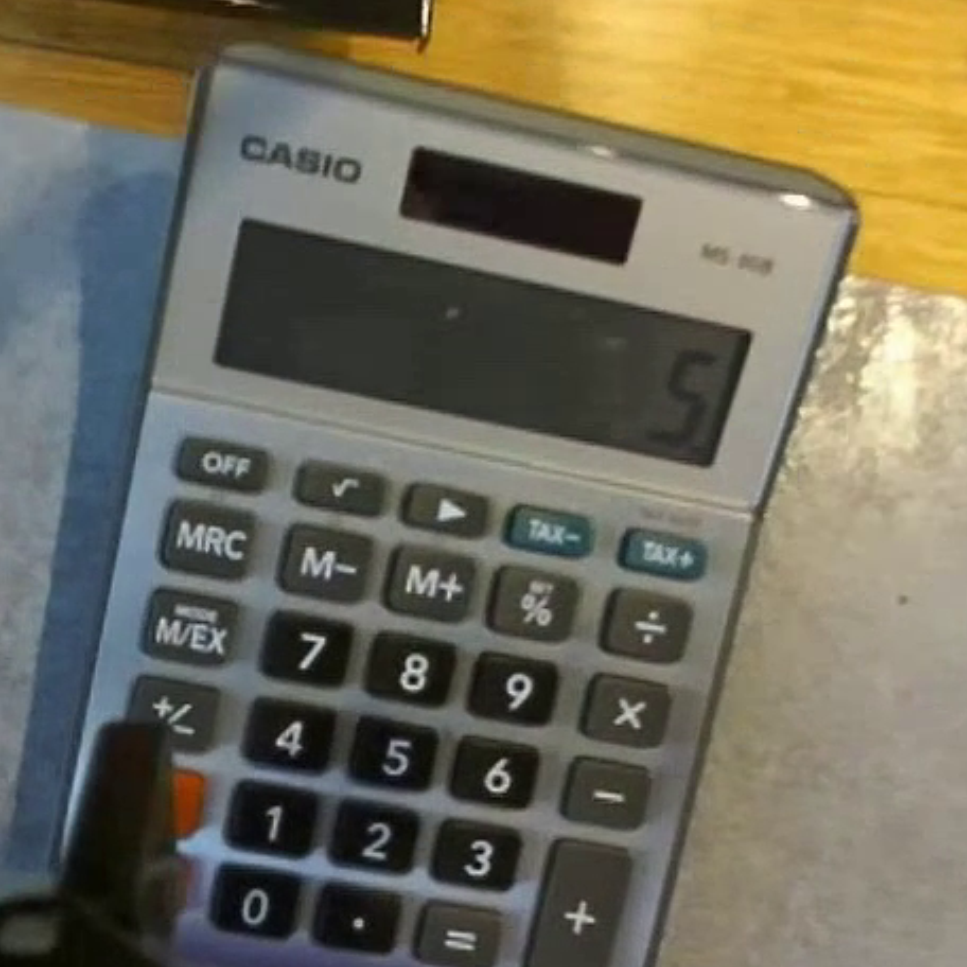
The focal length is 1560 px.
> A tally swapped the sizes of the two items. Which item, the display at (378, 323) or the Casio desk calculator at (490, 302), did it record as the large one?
the display
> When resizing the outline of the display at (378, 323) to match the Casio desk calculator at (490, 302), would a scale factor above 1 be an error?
no
